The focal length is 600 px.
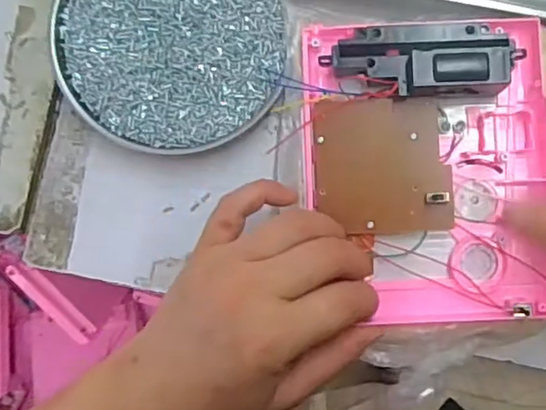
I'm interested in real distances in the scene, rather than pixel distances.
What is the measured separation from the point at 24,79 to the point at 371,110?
206mm

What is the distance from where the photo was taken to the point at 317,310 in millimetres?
289

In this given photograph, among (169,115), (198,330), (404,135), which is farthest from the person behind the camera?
(169,115)

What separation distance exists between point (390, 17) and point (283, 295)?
171 mm

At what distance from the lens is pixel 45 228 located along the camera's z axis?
1.284 ft

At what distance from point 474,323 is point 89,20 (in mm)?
274

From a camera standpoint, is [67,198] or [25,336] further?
[25,336]

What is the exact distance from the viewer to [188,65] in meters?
0.358

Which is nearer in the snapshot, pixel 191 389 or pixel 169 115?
pixel 191 389

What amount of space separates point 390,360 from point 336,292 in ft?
0.245

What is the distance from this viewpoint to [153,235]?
1.257 ft

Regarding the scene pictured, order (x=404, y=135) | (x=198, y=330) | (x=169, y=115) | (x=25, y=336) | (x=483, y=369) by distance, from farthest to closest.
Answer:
(x=25, y=336)
(x=483, y=369)
(x=169, y=115)
(x=404, y=135)
(x=198, y=330)

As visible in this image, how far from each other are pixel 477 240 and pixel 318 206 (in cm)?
8.9

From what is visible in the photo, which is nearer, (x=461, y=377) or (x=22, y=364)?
(x=461, y=377)

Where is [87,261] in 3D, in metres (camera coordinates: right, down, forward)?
(-0.108, 0.033, 0.389)

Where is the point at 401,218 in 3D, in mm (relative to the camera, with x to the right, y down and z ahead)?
(70, 8, 322)

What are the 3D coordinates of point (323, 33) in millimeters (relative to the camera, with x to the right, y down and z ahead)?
(28, -95, 329)

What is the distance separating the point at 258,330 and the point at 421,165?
0.123 m

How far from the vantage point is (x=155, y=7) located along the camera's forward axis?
357 millimetres

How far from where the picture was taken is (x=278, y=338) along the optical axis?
0.281 m

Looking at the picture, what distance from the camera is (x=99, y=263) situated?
1.273ft

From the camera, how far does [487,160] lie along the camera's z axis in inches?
12.55

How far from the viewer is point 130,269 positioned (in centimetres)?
38.5
